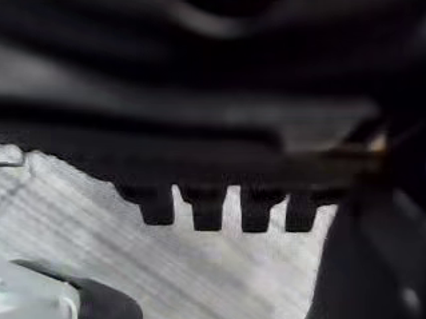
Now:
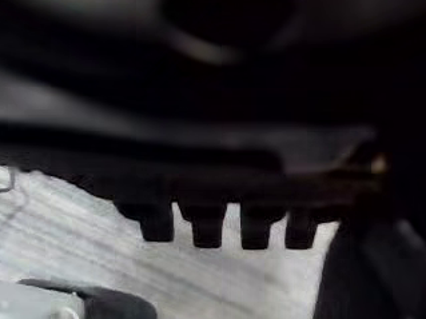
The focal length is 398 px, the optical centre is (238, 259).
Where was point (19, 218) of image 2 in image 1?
[21, 196]
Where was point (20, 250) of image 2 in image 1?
[18, 229]
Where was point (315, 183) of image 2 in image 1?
on the gripper
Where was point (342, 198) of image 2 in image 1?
on the gripper
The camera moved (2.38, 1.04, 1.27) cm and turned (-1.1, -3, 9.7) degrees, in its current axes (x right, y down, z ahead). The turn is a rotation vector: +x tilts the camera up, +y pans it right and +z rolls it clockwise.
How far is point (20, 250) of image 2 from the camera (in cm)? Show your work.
Same point in image 1: (18, 229)
Lens distortion: small
With the camera's turn undone = (18, 229) rotated by (1.1, 3, -9.7) degrees = (42, 257)
Parallax in x = 42 - 20 = 22 px
Pixels from centre = 42 - 238 = -196 px
Depth = (focal length × move right - pixels from centre × move ahead) / parallax = (398 × 2.38 - (-196) × 1.27) / 22 = (947.24 - (-248.92)) / 22 = 1196.16 / 22 = 54.4 cm
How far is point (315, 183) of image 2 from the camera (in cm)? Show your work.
Same point in image 1: it moves with the camera, so can't triangulate
Depth by eye ≈ 6.5 cm
